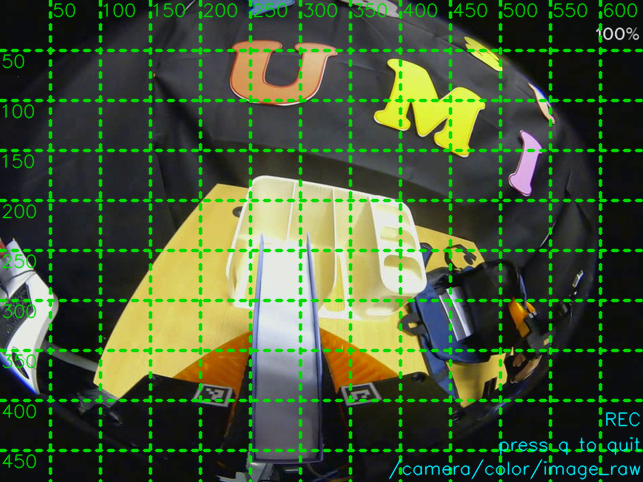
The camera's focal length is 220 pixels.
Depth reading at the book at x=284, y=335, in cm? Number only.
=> 11.1
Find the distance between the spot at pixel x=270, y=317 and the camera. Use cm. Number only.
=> 11.9
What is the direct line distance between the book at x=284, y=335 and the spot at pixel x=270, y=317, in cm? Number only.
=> 1.6
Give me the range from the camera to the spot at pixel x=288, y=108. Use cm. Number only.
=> 47.3
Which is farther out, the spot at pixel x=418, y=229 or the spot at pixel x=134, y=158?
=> spot at pixel x=418, y=229
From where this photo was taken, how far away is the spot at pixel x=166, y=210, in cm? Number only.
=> 65.1
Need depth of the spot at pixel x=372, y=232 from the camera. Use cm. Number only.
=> 39.5
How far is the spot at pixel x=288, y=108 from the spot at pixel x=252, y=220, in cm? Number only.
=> 38.2
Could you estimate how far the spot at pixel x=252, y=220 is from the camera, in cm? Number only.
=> 39.2
